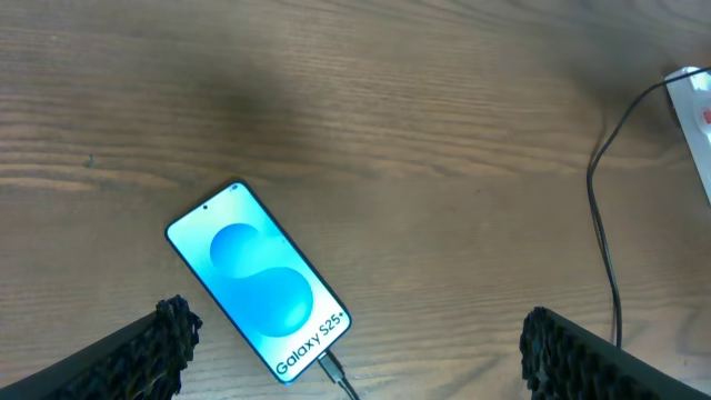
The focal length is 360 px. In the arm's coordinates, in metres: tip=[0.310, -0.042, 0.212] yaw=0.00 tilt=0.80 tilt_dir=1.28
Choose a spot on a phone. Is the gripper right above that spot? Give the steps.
Phone: pixel (274, 298)
Going straight down, the gripper lands at: (281, 317)
Offset right in the image ≈ -0.006 m
Offset up in the image ≈ 0.015 m
Image right, in the arm's axes = (cos(yaw), sin(yaw)) = (cos(0.00), sin(0.00)) = (1.000, 0.000)
Image up, in the arm's axes = (-sin(yaw), cos(yaw)) = (0.000, 1.000)
Move = offset right * image right + offset up * image up = -0.006 * (1.000, 0.000) + 0.015 * (0.000, 1.000) = (-0.006, 0.015) m
Goal = tip + move = (0.310, -0.042) + (-0.006, 0.015) = (0.304, -0.027) m
Length of the move = sqrt((-0.006)^2 + 0.015^2) = 0.016 m
Lined up (within 0.02 m)? 0.016 < 0.02, so yes
